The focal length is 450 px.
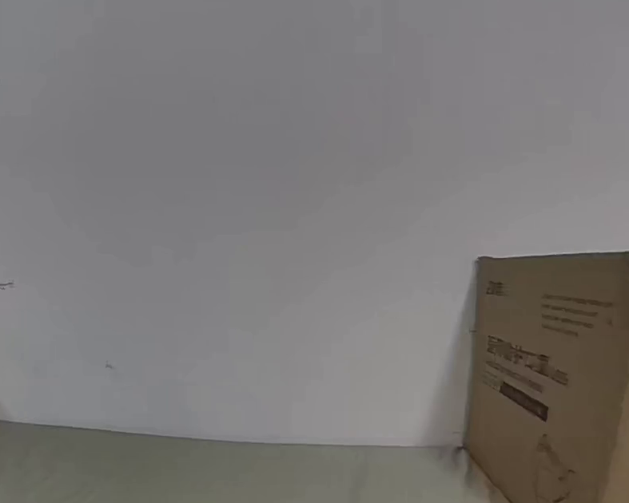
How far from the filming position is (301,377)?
108.9 centimetres

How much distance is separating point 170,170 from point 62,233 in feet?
1.09

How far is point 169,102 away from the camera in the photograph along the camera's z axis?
43.33 inches

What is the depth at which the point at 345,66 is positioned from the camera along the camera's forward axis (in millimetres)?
1126

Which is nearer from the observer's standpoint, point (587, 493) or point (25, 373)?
point (587, 493)

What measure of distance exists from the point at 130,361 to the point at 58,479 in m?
0.38

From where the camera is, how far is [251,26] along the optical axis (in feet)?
3.67

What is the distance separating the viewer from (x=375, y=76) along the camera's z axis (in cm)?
112.7

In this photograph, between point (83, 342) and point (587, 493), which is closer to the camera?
point (587, 493)

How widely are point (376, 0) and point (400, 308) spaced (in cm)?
83.1

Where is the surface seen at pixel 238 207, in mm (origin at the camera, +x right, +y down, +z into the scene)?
(-183, -109, 1100)

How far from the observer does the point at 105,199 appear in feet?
3.55

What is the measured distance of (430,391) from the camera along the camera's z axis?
1.10 m

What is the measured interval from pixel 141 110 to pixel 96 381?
718 mm

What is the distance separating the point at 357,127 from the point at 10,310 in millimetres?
1042

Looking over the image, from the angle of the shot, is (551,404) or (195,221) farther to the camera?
(195,221)

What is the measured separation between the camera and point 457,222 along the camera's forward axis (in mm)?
1123

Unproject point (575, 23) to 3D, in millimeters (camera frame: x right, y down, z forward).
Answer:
(782, -719, 1145)

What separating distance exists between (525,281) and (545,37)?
0.78 m

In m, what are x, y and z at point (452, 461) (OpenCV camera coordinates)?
(0.340, 0.488, 0.970)

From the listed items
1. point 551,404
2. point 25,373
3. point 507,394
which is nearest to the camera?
point 551,404

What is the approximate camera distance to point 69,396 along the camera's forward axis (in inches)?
41.47

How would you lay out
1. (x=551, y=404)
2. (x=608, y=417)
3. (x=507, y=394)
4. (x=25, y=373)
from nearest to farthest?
1. (x=608, y=417)
2. (x=551, y=404)
3. (x=507, y=394)
4. (x=25, y=373)
